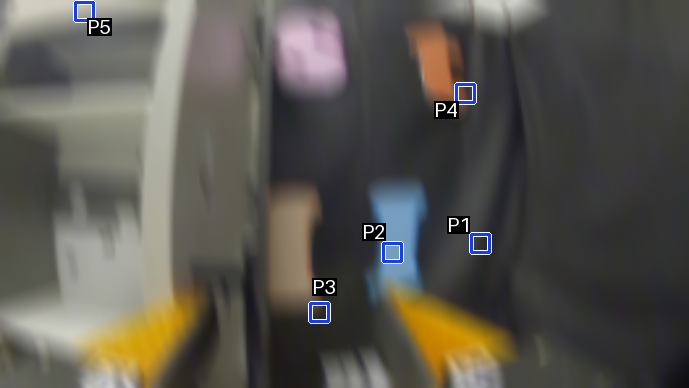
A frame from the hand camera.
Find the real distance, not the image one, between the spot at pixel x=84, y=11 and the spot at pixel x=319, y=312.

About 85.2 centimetres.

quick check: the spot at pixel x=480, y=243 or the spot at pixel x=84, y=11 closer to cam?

The closer one is the spot at pixel x=84, y=11.

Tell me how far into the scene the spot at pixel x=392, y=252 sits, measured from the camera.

Maybe 75.8 centimetres.

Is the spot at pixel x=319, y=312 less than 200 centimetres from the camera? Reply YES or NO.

YES

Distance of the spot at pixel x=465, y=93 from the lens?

It's about 80.6 centimetres away.

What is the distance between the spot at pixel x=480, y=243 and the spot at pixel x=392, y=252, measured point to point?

roughly 25.0 centimetres

